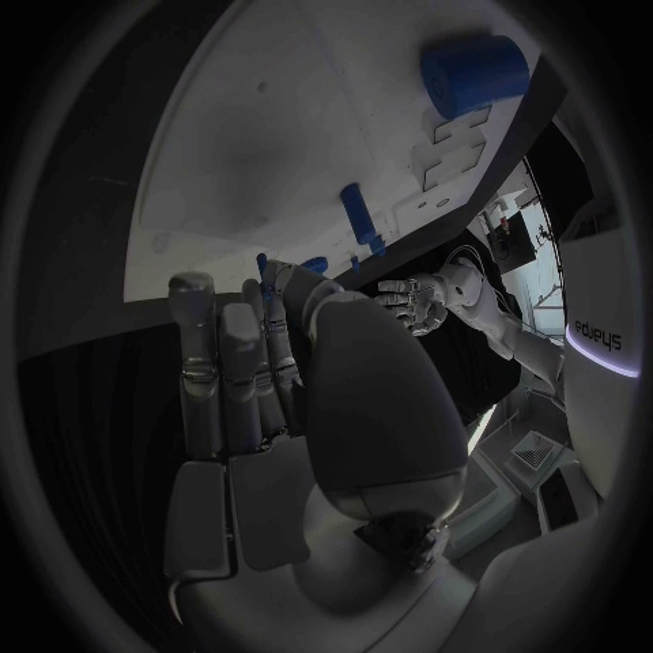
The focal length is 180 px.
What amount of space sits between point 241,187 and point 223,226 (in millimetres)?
29

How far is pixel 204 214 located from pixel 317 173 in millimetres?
69

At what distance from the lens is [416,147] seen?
113 millimetres

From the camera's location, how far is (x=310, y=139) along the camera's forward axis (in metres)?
0.074

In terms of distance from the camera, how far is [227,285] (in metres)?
0.206

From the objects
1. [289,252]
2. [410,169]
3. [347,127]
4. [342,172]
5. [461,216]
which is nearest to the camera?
[347,127]

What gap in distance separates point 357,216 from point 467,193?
280 mm

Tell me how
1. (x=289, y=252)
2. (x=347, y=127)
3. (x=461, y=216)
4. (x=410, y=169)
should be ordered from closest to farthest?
(x=347, y=127) → (x=410, y=169) → (x=289, y=252) → (x=461, y=216)

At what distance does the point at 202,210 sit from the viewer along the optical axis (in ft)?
0.260

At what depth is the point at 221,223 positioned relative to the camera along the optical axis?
0.320ft

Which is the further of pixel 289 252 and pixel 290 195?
pixel 289 252

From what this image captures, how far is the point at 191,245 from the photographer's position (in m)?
0.114

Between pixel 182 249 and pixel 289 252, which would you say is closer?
pixel 182 249

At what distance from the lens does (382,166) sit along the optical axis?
127mm

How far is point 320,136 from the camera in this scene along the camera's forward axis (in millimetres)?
75

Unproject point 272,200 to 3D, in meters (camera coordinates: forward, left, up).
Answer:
(0.105, 0.031, 0.064)

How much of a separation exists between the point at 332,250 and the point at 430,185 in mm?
153

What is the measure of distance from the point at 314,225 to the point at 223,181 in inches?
3.86

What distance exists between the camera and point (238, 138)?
0.187 ft

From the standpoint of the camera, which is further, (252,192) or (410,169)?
(410,169)

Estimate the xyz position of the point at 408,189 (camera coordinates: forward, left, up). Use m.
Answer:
(0.175, -0.101, 0.125)

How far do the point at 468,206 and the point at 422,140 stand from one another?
32.8 centimetres

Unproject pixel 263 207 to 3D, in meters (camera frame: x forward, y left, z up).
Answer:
(0.106, 0.037, 0.061)
